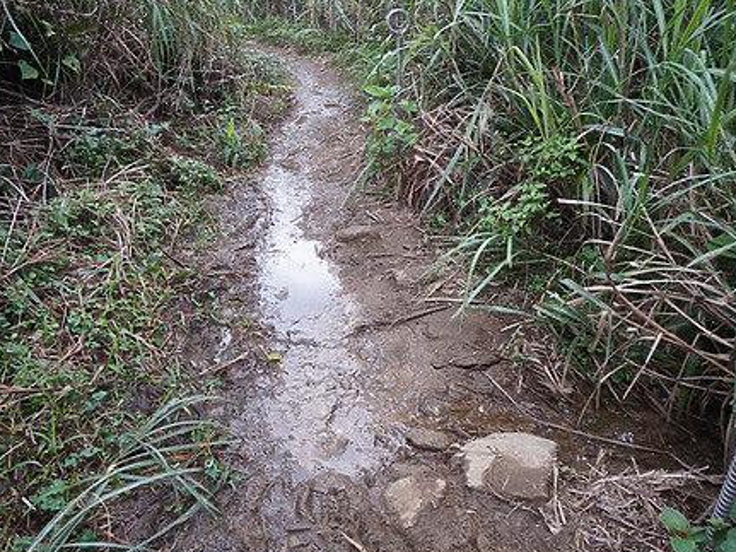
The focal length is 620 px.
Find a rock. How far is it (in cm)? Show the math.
Pixel: (511, 463)
Endpoints: (461, 458), (554, 467)
Apparent span = sqrt((554 - 461)**2 + (467 - 458)**2) = 93 px
True span ~ 22.6 cm
Depth = focal length * true span / apparent span = 620 * 22.6 / 93 = 150.7 cm
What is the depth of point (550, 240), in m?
1.99
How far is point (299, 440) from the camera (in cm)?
166.4
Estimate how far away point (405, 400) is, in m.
1.78
